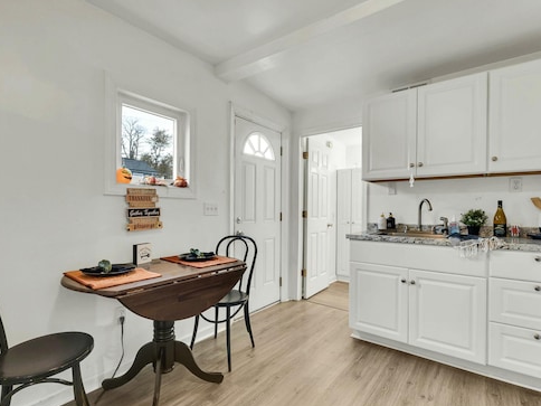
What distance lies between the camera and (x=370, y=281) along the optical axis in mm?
2490

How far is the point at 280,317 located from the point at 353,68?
7.94 ft

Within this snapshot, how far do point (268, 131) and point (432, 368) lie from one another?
101 inches

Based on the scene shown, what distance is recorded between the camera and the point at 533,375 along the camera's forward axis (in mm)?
1875

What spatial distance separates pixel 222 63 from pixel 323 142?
6.43 ft

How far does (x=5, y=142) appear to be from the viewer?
1480mm

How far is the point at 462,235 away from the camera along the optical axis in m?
2.49

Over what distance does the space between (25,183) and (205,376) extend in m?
1.51

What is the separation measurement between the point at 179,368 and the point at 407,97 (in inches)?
107

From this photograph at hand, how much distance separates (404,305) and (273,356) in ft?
3.46

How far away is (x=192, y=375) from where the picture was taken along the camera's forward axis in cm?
199

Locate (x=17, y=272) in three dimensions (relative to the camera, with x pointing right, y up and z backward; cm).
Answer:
(-131, -36, -150)

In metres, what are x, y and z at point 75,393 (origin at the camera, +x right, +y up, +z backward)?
(-0.84, -0.82, -1.24)

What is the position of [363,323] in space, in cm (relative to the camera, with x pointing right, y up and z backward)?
(76, -99, -252)

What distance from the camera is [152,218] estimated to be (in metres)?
2.15

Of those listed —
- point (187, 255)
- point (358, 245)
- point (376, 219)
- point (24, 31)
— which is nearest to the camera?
point (24, 31)

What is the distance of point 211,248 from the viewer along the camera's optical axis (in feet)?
8.60

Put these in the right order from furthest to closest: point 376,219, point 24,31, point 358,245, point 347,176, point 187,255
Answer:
point 347,176 > point 376,219 > point 358,245 > point 187,255 > point 24,31

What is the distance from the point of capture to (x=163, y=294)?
1562mm

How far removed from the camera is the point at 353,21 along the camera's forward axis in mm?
1954

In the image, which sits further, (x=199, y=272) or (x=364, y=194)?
(x=364, y=194)

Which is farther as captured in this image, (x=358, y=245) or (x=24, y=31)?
(x=358, y=245)

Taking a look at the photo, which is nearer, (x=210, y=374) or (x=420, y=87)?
(x=210, y=374)
